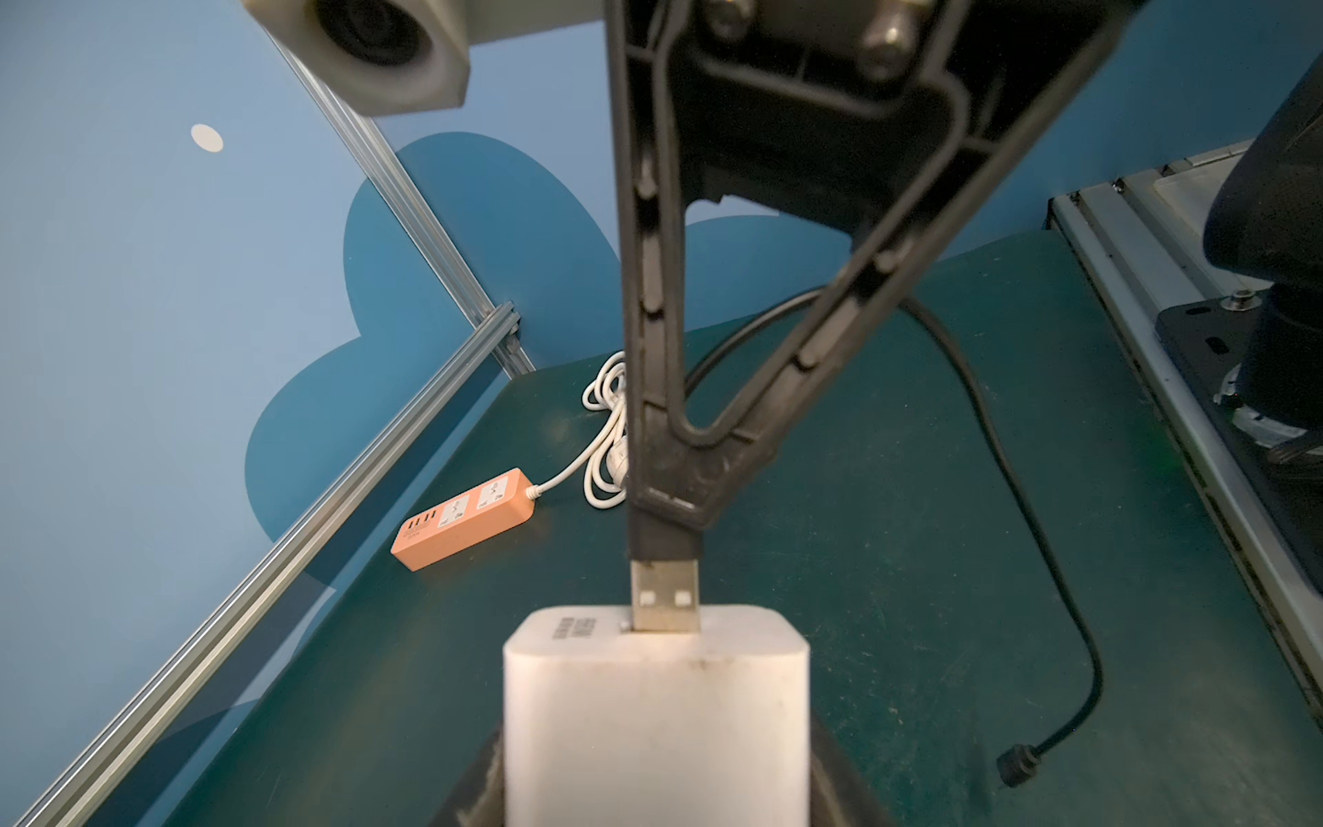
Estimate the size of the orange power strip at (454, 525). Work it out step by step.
Real size ~ 15.0 cm
Endpoints: (393, 555), (525, 492)
Size in pixels = sqrt((525 - 393)**2 + (555 - 492)**2) = 146 px
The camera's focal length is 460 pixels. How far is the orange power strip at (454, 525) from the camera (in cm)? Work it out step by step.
Distance from the camera = focal length * real size / size in pixels = 460 * 15.0 / 146 = 47.3 cm
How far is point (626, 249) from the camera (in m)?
0.07
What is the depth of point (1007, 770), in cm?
18.5
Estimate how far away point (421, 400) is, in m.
0.59
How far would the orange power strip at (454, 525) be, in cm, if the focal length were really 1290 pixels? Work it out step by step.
Distance from the camera = focal length * real size / size in pixels = 1290 * 15.0 / 146 = 132.5 cm
